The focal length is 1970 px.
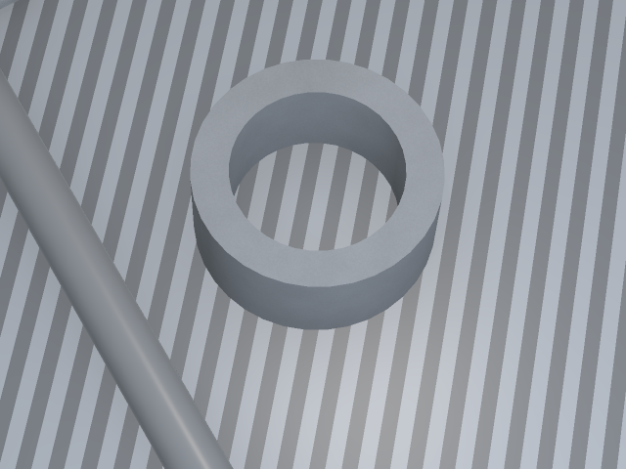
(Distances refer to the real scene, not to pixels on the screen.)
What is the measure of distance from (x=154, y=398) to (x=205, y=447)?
0.100 ft

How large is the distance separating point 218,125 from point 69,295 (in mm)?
97

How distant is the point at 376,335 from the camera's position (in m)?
0.862

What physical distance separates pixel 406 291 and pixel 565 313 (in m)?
0.071

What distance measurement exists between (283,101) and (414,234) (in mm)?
85

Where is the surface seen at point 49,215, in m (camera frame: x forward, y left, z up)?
(0.854, 0.114, 0.008)

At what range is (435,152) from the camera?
2.775 ft

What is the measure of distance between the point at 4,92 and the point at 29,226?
6.5cm

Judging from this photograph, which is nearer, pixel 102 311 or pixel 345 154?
pixel 102 311

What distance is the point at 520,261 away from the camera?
0.878m

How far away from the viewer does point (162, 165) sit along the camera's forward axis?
2.933 ft

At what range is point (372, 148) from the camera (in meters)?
0.884

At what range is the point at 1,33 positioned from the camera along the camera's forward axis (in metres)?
0.921

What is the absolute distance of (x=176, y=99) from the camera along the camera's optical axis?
0.909m

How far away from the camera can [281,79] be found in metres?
0.859

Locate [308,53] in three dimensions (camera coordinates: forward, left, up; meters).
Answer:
(0.920, 0.002, 0.085)

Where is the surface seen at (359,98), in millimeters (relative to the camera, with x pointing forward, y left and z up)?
(856, -20, 59)

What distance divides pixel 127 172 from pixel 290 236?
0.081m

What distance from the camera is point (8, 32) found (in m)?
0.921

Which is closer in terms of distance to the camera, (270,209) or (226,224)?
(226,224)
